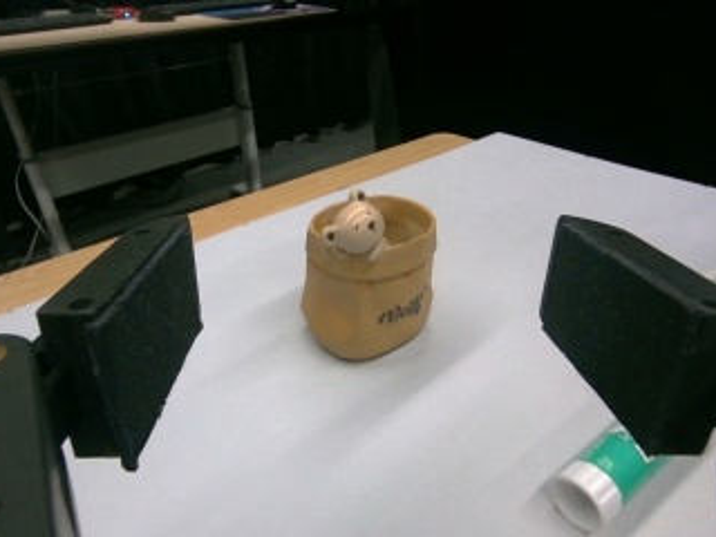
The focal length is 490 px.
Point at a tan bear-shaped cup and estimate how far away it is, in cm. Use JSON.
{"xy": [372, 233], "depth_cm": 25.2}
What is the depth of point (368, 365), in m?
0.302
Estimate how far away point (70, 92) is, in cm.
176.7
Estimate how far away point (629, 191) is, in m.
0.496
